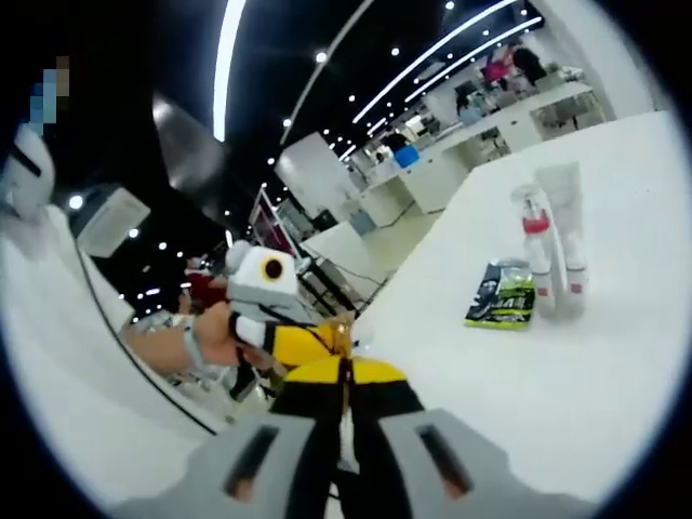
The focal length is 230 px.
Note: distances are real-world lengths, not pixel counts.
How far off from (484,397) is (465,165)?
9.537ft

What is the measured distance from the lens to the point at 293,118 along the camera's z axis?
330.8cm

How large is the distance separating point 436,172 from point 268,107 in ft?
8.56

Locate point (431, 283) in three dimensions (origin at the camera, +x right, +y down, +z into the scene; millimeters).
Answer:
(191, 61, 487)

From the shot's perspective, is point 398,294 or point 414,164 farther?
point 414,164

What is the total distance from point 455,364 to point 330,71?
13.147ft

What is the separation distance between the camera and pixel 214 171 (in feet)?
1.74

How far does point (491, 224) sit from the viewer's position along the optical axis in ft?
1.61

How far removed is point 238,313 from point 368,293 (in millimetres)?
2055

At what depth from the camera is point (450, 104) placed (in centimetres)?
383.1

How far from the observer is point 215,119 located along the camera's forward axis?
1.75 meters

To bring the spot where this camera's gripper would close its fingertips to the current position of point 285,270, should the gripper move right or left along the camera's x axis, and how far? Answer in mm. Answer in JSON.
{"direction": "left", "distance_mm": 81}

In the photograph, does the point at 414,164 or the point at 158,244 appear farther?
the point at 158,244

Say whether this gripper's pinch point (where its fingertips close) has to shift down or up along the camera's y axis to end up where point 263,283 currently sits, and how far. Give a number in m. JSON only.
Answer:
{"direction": "up", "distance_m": 0.026}

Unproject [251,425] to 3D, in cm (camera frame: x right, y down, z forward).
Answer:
(-3.0, 5.2, 5.1)

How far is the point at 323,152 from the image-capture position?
162.55 inches

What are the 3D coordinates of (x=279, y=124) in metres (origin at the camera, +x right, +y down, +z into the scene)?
(-1.204, -2.332, 3.388)

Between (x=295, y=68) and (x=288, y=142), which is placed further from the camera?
(x=288, y=142)

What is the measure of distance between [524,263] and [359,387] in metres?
0.39

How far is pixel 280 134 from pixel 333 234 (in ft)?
9.37

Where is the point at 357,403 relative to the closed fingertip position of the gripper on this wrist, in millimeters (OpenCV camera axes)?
(-8, -2, -58)

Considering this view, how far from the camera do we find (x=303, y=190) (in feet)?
13.83

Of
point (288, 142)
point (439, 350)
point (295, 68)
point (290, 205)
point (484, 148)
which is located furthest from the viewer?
point (290, 205)

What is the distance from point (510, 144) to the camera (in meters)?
1.51

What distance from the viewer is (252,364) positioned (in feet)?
0.73

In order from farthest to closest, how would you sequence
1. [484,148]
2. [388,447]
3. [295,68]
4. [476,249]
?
[484,148] → [295,68] → [476,249] → [388,447]

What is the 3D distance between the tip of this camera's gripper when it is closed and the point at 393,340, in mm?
324
